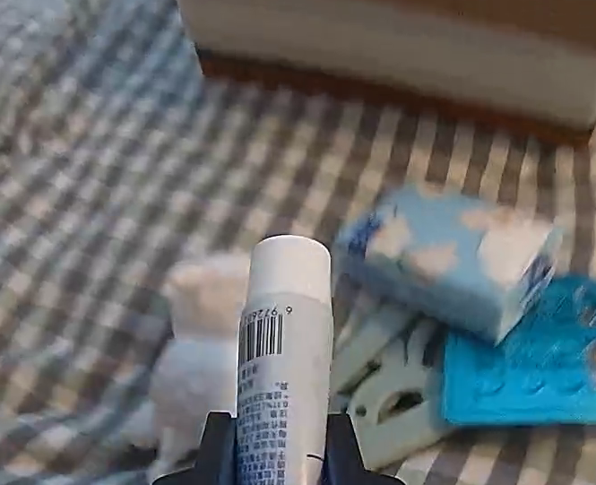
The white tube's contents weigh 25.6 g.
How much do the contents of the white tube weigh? 25.6 g
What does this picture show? A gripper holds a white tube with a barcode above a checked cloth, where a light blue patterned pack, a bright blue item and some pale objects are lying.
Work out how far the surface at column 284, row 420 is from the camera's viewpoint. Depth: 4 in.
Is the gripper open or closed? Closed around a tube
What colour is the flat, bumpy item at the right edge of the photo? Bright blue
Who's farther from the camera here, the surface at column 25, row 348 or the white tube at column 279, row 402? Probably the surface at column 25, row 348.
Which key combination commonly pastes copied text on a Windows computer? Ctrl+V
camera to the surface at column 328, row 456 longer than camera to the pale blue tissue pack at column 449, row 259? no
